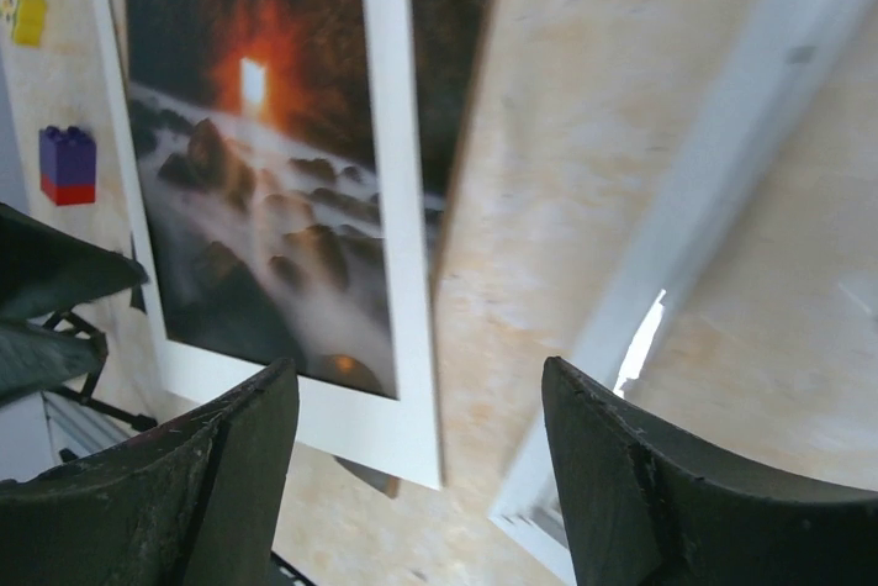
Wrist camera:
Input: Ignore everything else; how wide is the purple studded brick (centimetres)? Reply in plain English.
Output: I'd put it at 4.4 centimeters.
